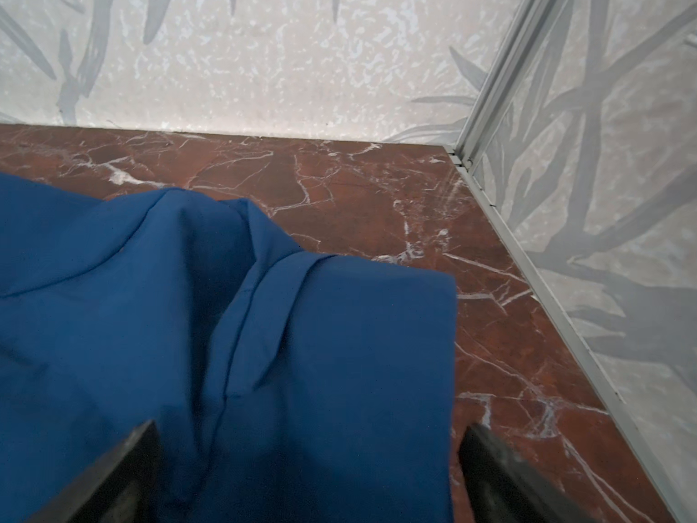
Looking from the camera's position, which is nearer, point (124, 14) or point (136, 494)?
point (136, 494)

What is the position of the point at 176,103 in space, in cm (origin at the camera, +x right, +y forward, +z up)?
(-24.7, 41.0, 21.1)

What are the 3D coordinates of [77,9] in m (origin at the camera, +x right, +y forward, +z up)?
(-0.317, 0.318, 0.277)

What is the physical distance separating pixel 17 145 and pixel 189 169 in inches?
8.47

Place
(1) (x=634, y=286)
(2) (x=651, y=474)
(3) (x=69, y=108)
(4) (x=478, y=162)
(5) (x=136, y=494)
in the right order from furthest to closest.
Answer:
1. (4) (x=478, y=162)
2. (3) (x=69, y=108)
3. (1) (x=634, y=286)
4. (2) (x=651, y=474)
5. (5) (x=136, y=494)

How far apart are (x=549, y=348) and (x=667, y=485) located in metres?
0.102

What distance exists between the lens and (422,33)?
41.6 centimetres

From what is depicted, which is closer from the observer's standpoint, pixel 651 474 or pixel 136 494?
pixel 136 494

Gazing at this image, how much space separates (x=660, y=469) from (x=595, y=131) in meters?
0.289

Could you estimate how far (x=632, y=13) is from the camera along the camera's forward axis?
1.085 feet

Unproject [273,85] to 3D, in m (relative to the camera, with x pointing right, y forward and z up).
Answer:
(-0.108, 0.422, 0.232)

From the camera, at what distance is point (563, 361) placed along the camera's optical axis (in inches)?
11.48

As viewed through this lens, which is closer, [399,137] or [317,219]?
[317,219]

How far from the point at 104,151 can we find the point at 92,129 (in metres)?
0.057

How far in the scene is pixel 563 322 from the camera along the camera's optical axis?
13.55 inches

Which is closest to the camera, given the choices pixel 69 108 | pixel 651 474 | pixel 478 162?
pixel 651 474

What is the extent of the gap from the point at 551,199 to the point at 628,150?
0.085m

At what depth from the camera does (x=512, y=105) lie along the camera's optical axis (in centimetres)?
46.7

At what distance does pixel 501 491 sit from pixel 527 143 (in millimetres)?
457

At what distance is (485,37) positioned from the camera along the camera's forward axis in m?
0.435

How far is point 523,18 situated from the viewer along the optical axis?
41.5 cm

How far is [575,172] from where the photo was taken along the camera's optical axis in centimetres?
38.2

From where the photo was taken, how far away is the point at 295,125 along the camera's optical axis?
1.536 feet
